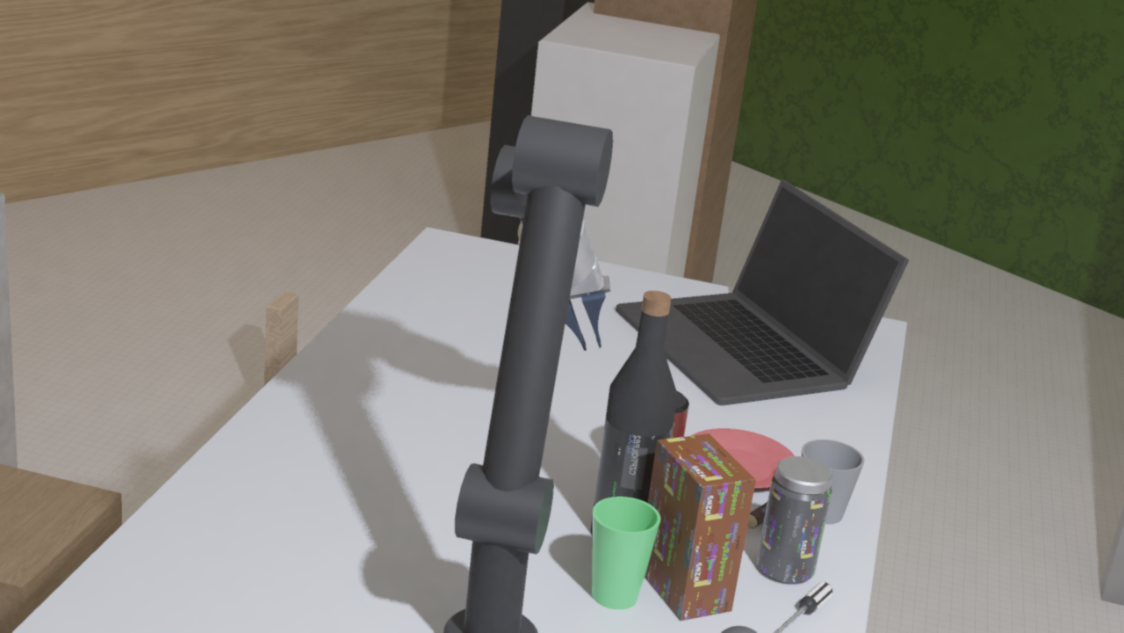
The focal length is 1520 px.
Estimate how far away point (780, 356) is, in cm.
221.5
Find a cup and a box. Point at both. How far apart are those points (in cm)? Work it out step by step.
Cup: at (621, 549), depth ~ 158.2 cm
Box: at (698, 525), depth ~ 156.7 cm
Gap in the image plane ~ 8.4 cm
Depth gap = 158.2 - 156.7 = 1.5 cm
Straight-line distance = sqrt(gap in the image plane**2 + depth gap**2) = sqrt(8.4**2 + 1.5**2) = 8.5 cm
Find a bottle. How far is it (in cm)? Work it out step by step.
Pixel: (638, 409)
Edges: (628, 497), (657, 291)
Size in pixels = sqrt((657 - 628)**2 + (497 - 291)**2) = 208 px
Physical size ~ 23.8 cm
Depth = focal length * physical size / size in pixels = 1520 * 23.8 / 208 = 173.9 cm
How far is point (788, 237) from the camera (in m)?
2.325
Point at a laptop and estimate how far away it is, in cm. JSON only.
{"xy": [785, 309], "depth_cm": 230.2}
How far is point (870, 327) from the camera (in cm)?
214.2
